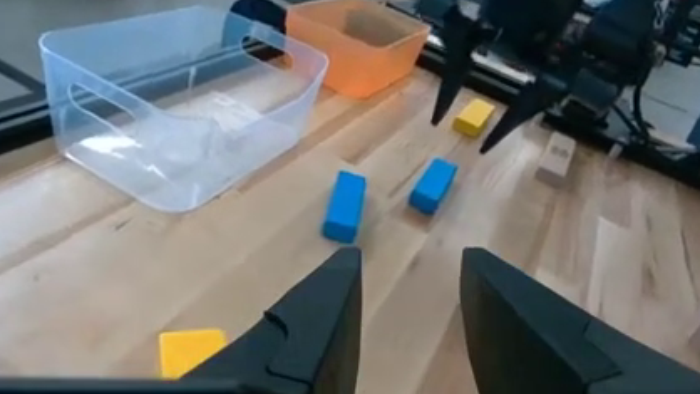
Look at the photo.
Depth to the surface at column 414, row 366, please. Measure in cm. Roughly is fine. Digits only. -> 32
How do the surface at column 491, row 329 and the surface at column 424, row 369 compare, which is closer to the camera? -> surface at column 491, row 329
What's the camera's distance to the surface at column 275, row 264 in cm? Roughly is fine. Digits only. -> 37
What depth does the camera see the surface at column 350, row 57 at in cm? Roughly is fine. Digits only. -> 60
